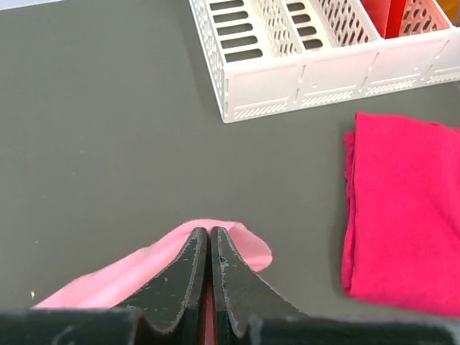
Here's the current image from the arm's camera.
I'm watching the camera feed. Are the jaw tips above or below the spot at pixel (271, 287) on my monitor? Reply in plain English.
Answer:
The jaw tips appear above the spot at pixel (271, 287) in the image.
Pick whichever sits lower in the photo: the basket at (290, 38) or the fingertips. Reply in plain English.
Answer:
The fingertips are lower in the photo.
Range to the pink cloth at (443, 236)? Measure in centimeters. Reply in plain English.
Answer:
The image puts the pink cloth at (443, 236) at a depth of 35.7 cm.
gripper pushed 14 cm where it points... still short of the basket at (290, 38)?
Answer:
yep
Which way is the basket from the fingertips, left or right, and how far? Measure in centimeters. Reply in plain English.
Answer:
With respect to the gripper tips, the lateral displacement of the basket is 8.0 cm to the right.
